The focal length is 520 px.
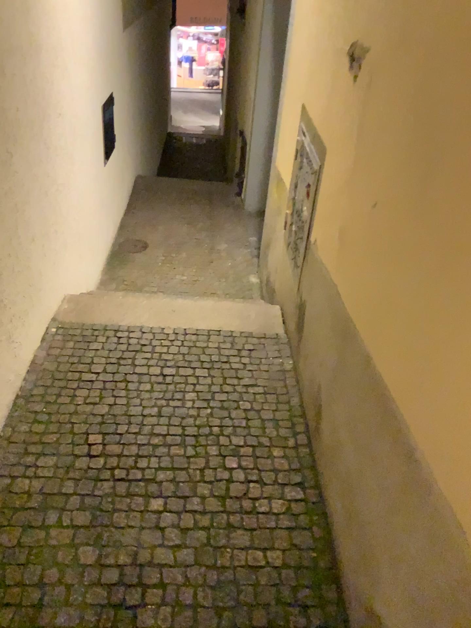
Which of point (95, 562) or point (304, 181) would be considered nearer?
point (95, 562)

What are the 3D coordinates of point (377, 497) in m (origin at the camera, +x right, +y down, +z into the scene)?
(0.40, 0.54, 1.45)

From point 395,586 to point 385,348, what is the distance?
61 cm

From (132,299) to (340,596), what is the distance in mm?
2164

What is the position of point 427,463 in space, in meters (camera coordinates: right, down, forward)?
(0.43, 0.35, 1.15)

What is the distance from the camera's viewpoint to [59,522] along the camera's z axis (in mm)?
1891

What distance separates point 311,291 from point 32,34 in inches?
68.8

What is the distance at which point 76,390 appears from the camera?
2.52m

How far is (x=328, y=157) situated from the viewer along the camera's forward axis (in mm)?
2254

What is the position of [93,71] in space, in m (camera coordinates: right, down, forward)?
(-1.06, -1.76, 3.87)

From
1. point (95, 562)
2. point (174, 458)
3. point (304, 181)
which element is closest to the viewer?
point (95, 562)

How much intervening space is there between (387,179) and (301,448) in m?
1.29

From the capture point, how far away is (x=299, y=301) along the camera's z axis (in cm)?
279

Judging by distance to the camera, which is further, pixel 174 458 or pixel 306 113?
pixel 306 113

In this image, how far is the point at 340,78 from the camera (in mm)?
2080

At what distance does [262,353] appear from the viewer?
2928 millimetres

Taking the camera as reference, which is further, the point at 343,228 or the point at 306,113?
the point at 306,113

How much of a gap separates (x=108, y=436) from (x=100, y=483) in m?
0.26

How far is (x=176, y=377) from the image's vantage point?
8.79 feet

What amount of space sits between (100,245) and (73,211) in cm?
124

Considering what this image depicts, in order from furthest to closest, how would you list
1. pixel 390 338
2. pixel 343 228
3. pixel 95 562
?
pixel 343 228, pixel 95 562, pixel 390 338

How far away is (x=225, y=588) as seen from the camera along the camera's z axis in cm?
174

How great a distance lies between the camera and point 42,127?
2.55 m
